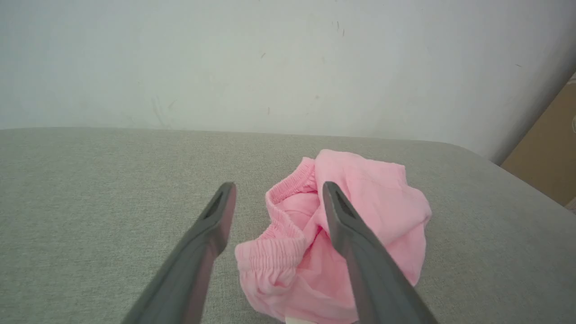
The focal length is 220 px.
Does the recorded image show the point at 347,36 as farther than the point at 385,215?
Yes

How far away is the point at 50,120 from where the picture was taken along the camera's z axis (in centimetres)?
47.6

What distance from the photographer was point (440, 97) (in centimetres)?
70.8

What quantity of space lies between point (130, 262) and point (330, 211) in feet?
0.585

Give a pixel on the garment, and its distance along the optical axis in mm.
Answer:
(382,211), 190 mm

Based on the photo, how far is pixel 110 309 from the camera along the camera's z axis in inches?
5.81

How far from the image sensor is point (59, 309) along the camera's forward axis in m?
0.141

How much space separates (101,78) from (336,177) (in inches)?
20.89

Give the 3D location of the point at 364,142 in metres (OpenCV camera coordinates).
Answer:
(0.167, -0.028, 0.479)

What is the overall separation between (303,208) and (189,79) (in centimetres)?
43.0

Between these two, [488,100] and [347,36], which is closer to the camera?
[347,36]

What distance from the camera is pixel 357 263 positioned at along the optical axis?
0.220ft

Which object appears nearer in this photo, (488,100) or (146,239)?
(146,239)

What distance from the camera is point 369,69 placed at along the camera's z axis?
0.593 metres

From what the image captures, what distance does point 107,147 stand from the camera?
0.315m

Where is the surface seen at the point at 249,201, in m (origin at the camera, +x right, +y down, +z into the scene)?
(-0.042, 0.051, 0.252)

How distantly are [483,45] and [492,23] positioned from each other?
0.201 feet

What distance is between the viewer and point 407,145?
1.713 ft
